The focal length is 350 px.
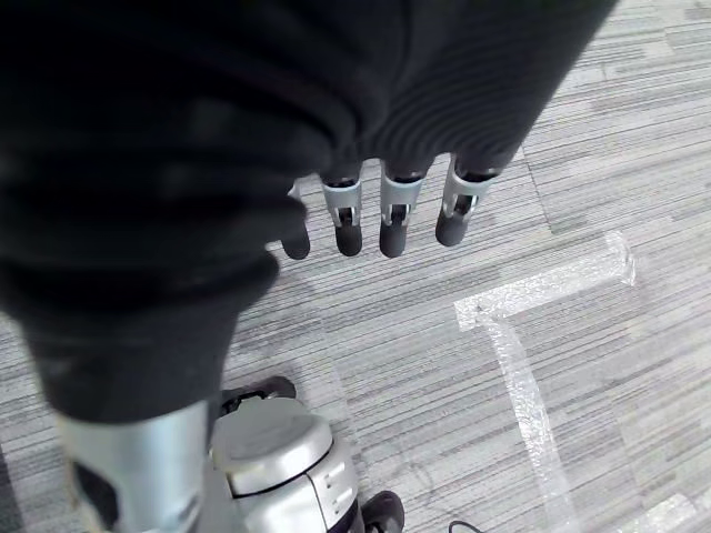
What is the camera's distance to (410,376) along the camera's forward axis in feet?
1.873

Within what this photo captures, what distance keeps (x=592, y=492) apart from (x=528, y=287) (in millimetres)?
387

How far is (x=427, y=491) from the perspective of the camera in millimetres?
564

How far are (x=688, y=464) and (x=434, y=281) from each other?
63.3cm

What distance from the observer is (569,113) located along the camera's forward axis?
0.659 m

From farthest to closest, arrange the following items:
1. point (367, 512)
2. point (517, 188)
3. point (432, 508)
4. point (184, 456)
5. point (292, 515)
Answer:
point (517, 188)
point (432, 508)
point (367, 512)
point (292, 515)
point (184, 456)

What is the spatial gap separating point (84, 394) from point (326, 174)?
114 mm

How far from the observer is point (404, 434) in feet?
1.844

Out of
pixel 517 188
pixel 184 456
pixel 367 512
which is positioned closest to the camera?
pixel 184 456

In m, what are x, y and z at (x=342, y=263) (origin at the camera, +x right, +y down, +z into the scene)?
(0.006, -0.032, 0.558)

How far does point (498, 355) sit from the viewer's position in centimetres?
60.6

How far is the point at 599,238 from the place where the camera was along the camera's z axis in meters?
0.659

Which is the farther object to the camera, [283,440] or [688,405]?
[688,405]

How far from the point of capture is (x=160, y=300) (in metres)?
0.064

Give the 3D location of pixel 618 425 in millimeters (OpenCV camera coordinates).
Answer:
(513, 262, 645)

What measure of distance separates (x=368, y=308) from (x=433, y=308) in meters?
0.114

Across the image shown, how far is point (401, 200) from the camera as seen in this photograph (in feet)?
0.556

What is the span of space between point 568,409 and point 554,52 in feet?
2.382

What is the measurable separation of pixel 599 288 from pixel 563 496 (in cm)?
37.8

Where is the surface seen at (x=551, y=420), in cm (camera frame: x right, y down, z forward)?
(37.3, 24.0, 61.8)

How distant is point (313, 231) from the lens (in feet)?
1.808

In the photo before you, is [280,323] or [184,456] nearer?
[184,456]

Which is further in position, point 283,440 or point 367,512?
point 367,512
